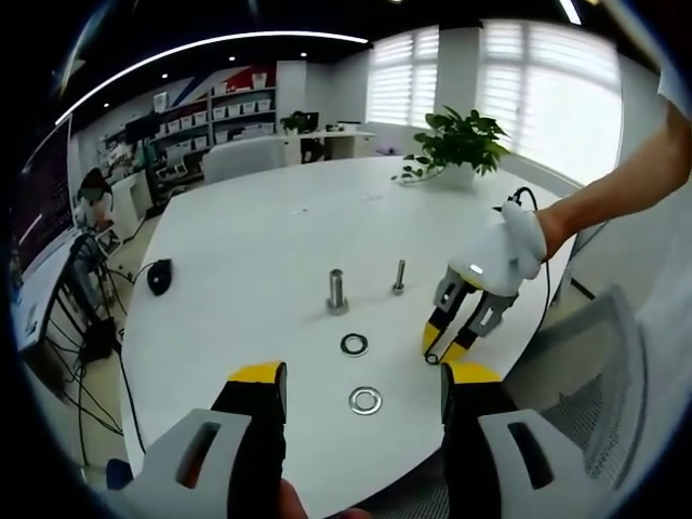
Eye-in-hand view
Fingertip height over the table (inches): 5.5
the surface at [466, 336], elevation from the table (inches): 2.4
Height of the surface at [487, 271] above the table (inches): 6.4
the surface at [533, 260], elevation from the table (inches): 7.2
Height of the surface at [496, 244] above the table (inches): 7.1
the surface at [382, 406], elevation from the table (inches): 0.0
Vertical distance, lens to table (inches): 10.1
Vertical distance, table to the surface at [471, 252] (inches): 6.7
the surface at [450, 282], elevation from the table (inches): 3.9
